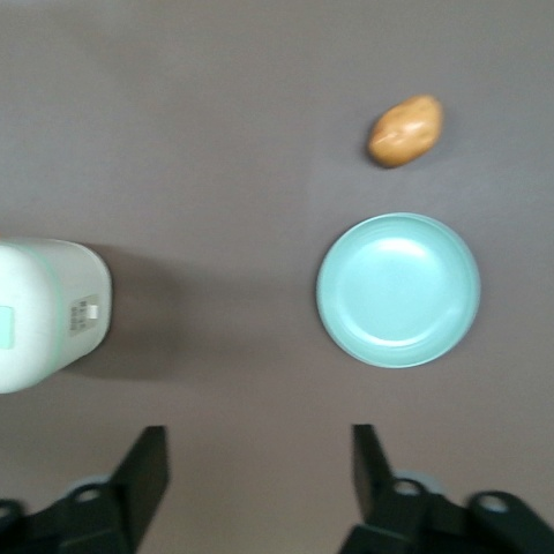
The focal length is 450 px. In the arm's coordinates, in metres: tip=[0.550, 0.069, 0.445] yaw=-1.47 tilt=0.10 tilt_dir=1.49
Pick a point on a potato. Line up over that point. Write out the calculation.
Potato: pixel (407, 129)
Where the gripper would land: (319, 282)
Error right in the image ≈ 0.107 m
Error up in the image ≈ 0.180 m
Image right, in the arm's axes = (cos(yaw), sin(yaw)) = (cos(-1.47), sin(-1.47)) = (0.101, -0.995)
Image up, in the arm's axes = (-sin(yaw), cos(yaw)) = (0.995, 0.101)
Move = error right × image right + error up × image up = 0.107 × (0.101, -0.995) + 0.180 × (0.995, 0.101) = (0.190, -0.088) m
Target = tip + move = (0.550, 0.069) + (0.190, -0.088) = (0.740, -0.019) m
Distance to move = √(0.190² + (-0.088)²) = 0.209 m
Lined up to begin with (within 0.02 m)? 0.209 ≥ 0.02, so no
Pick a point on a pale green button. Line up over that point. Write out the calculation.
Pale green button: pixel (0, 337)
Where the gripper would land: (319, 282)
Error right in the image ≈ -0.313 m
Error up in the image ≈ -0.034 m
Image right, in the arm's axes = (cos(yaw), sin(yaw)) = (cos(-1.47), sin(-1.47)) = (0.101, -0.995)
Image up, in the arm's axes = (-sin(yaw), cos(yaw)) = (0.995, 0.101)
Move = error right × image right + error up × image up = -0.313 × (0.101, -0.995) + (-0.034) × (0.995, 0.101) = (-0.065, 0.308) m
Target = tip + move = (0.550, 0.069) + (-0.065, 0.308) = (0.485, 0.377) m
Distance to move = √((-0.065)² + 0.308²) = 0.315 m
Lined up to begin with (within 0.02 m)? 0.315 ≥ 0.02, so no
